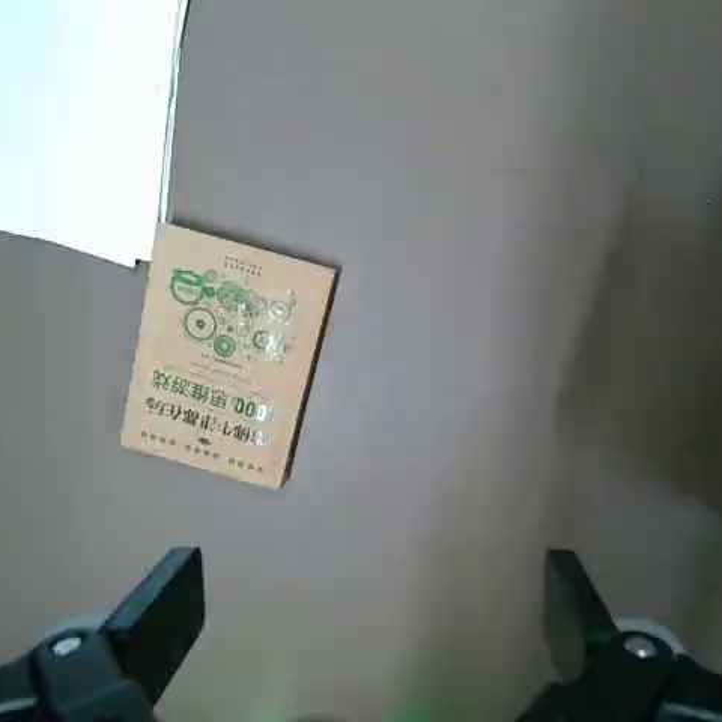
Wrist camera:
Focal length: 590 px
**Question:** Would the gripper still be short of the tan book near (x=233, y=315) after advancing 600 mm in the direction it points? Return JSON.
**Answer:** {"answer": false}

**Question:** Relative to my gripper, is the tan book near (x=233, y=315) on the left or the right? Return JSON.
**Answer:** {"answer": "left"}

